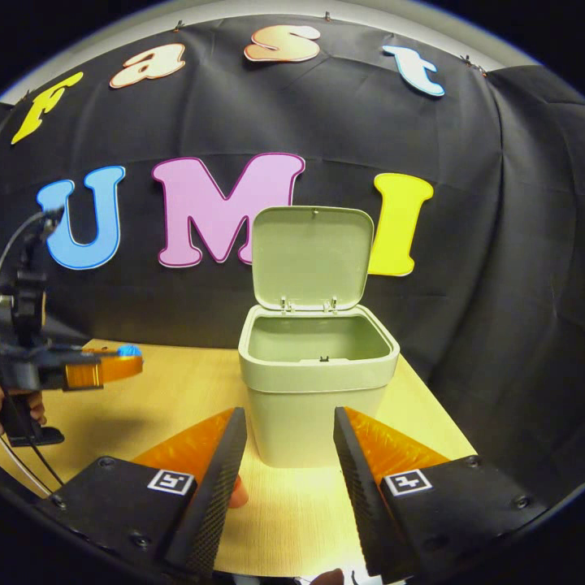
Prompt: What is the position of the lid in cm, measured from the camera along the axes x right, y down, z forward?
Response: (3.1, -10.7, 40.0)

